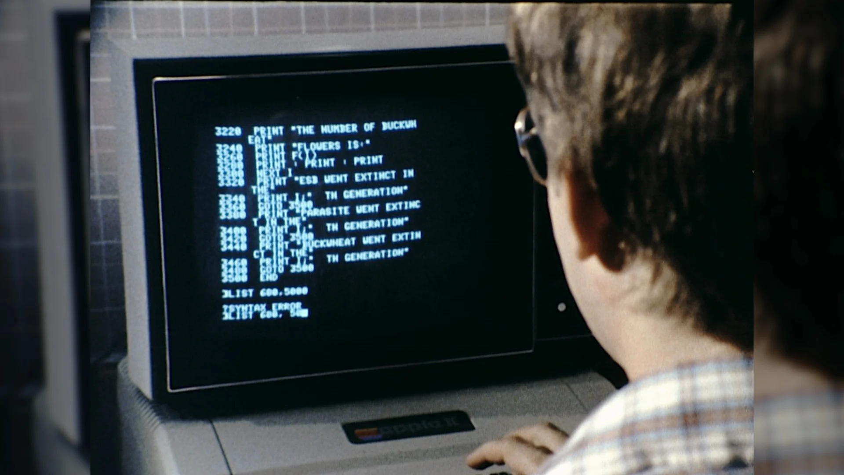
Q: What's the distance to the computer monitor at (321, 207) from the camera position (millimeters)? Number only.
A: 1104
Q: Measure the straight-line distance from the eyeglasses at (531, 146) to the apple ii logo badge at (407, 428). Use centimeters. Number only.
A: 23.1
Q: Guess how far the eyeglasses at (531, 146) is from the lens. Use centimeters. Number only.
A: 106.3
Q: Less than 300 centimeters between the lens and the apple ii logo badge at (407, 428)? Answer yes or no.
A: Yes.
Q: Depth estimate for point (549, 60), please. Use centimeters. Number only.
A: 100.8
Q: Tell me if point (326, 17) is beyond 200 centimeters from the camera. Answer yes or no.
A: No.
